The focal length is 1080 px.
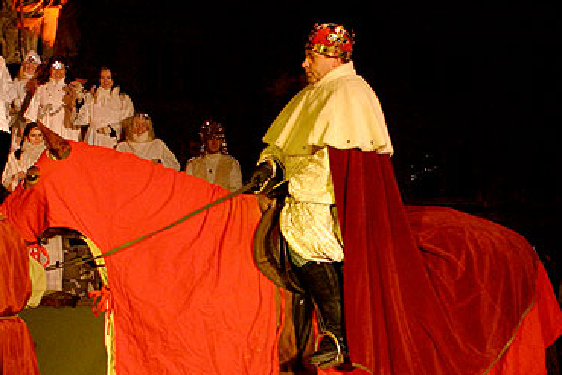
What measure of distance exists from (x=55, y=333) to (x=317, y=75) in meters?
2.88

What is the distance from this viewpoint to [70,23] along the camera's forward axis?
57.5ft

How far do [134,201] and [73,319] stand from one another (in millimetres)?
2134

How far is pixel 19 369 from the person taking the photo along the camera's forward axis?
5.77m

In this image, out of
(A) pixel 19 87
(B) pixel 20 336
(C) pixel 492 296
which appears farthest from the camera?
(A) pixel 19 87

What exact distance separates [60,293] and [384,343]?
362 centimetres

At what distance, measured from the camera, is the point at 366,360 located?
6.30 m

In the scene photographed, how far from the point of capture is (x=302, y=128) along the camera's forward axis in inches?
260

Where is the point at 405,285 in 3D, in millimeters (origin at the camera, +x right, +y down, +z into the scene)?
(758, 596, 6523)

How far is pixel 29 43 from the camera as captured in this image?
15982 millimetres

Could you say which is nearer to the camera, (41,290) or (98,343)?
(41,290)

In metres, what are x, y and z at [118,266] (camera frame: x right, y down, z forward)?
(-0.92, 0.44, 6.12)

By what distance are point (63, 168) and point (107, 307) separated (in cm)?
83

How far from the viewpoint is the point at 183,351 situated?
6.11 meters

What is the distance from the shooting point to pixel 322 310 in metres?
6.39

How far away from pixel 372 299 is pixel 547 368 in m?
2.30

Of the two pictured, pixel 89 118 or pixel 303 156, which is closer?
pixel 303 156

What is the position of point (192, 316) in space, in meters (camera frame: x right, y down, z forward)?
(-0.50, 0.73, 6.15)

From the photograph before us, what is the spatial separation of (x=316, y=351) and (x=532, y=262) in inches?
70.1

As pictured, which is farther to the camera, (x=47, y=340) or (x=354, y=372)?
(x=47, y=340)

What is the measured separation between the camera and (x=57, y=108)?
13842 mm

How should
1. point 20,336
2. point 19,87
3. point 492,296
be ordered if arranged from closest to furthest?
point 20,336, point 492,296, point 19,87

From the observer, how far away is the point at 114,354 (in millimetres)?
6114
